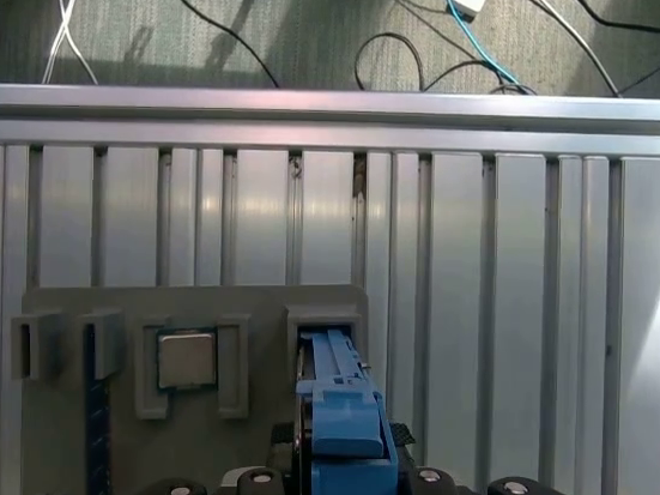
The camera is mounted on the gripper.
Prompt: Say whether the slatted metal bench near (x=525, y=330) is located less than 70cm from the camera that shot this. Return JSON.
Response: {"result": true}

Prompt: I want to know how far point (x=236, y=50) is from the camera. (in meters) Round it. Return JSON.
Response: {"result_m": 1.14}

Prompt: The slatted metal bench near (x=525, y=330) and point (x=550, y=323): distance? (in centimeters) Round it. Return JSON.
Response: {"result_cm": 2}

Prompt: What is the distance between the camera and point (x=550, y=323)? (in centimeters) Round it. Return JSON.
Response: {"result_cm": 30}

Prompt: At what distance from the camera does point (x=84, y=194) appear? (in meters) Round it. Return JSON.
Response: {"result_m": 0.28}

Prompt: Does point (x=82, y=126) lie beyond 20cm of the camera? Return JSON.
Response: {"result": true}

